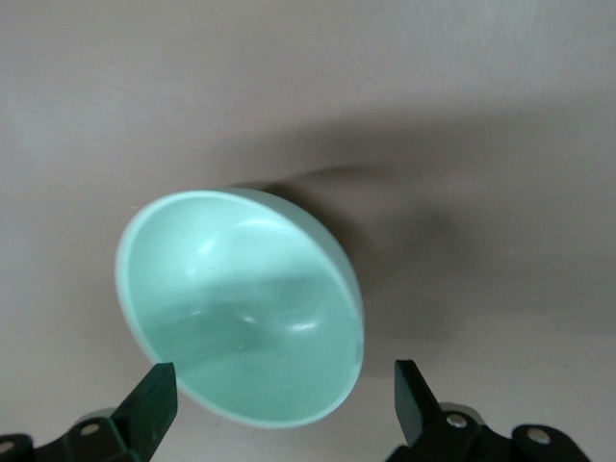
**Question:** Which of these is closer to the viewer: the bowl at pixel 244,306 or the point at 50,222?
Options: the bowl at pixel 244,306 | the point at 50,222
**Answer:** the bowl at pixel 244,306

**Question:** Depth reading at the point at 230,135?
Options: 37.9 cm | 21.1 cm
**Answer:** 21.1 cm

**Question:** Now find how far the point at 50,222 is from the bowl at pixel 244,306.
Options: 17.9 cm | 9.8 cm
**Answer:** 17.9 cm

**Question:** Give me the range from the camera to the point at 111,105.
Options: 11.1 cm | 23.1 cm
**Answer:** 23.1 cm

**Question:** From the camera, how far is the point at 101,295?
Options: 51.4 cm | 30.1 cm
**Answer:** 30.1 cm

